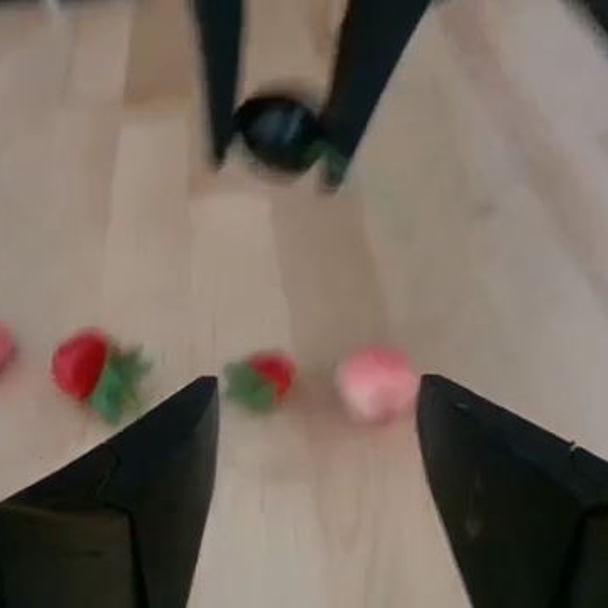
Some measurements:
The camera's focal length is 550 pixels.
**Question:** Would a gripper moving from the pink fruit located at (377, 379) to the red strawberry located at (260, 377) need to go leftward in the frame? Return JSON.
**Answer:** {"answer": "yes"}

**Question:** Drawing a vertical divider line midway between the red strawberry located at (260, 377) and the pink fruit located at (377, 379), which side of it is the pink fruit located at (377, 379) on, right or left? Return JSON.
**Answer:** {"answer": "right"}

